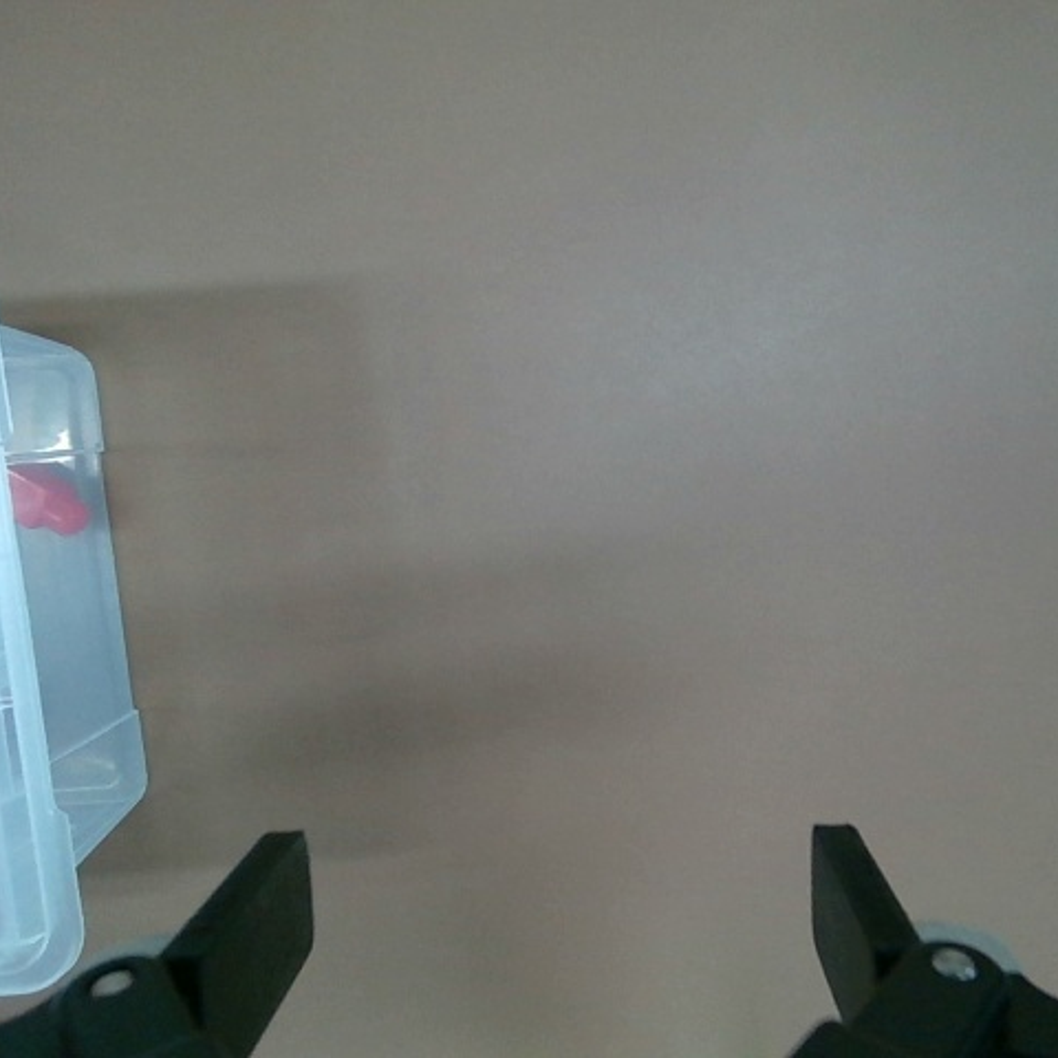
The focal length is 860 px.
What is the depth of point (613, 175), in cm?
58.2
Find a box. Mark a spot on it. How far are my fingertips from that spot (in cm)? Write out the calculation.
Where the fingertips would meet: at (562, 843), depth ≈ 16.4 cm
Box: at (27, 770), depth ≈ 44.2 cm
Forward = object depth - fingertip depth = 44.2 - 16.4 = 27.8 cm
Right of the fingertips ≈ -29.8 cm
Down from the fingertips ≈ 6.5 cm
Straight-line distance = √(forward² + right² + down²) = √(27.8² + (-29.8)² + 6.5²) = 41.3 cm
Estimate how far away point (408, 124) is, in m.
0.578
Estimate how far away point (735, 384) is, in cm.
59.8
